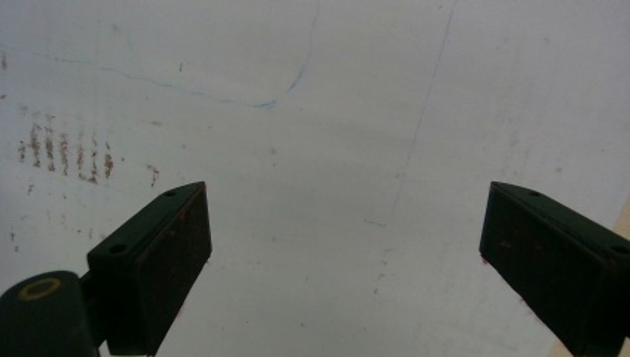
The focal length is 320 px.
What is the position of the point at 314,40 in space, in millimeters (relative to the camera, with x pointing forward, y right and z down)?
(178, 0, -76)

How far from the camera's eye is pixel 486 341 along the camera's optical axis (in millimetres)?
199

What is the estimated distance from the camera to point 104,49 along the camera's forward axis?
20.5cm

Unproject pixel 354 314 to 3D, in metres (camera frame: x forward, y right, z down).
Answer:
(0.210, 0.026, 0.089)

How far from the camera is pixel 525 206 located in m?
0.078

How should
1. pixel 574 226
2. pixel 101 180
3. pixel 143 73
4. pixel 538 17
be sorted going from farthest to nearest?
pixel 101 180, pixel 143 73, pixel 538 17, pixel 574 226

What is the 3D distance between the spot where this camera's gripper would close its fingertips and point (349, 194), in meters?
0.082

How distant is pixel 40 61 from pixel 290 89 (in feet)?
0.575

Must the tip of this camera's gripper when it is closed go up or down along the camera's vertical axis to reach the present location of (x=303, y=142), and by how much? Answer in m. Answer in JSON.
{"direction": "up", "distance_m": 0.028}

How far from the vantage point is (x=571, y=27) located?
15.8 cm

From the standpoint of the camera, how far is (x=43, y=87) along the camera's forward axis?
0.719 ft

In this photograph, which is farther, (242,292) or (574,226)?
(242,292)

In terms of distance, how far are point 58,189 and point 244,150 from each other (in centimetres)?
15.0

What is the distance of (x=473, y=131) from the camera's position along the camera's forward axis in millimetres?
175

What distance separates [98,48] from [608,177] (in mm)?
308

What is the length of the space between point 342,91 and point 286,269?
0.387 ft

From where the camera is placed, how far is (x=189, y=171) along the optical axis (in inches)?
8.20

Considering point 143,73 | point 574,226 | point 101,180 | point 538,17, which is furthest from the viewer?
point 101,180

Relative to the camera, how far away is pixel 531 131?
17.1 cm

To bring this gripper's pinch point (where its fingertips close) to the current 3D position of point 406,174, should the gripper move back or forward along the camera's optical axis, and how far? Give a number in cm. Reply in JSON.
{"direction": "forward", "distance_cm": 7.4}

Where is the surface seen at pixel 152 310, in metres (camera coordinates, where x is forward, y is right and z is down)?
(0.066, -0.033, 0.027)

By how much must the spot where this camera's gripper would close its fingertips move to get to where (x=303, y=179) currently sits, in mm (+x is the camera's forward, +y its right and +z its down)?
(84, -15, -6)

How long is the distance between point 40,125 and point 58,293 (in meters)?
0.231

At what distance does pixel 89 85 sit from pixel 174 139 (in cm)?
6.9

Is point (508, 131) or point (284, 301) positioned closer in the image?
point (508, 131)

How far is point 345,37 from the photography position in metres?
0.175

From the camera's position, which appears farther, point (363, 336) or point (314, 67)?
point (363, 336)
